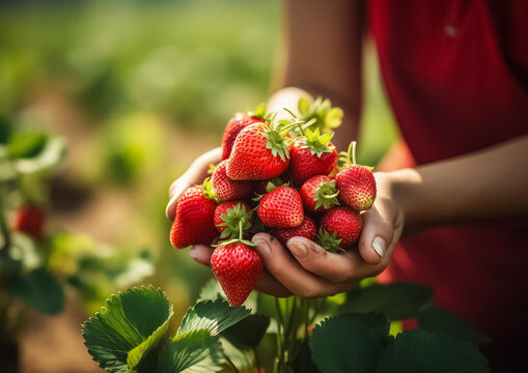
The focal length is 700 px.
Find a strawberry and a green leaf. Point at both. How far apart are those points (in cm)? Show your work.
Strawberry: at (356, 182), depth ≈ 47.8 cm
Green leaf: at (390, 299), depth ≈ 55.7 cm
Difference across the image ≈ 10.1 cm
Depth difference = 55.7 - 47.8 = 7.9 cm
Total distance = √(difference across the image² + depth difference²) = √(10.1² + 7.9²) = 12.8 cm
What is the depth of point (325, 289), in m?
0.495
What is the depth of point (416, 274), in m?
0.716
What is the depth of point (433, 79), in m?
0.652
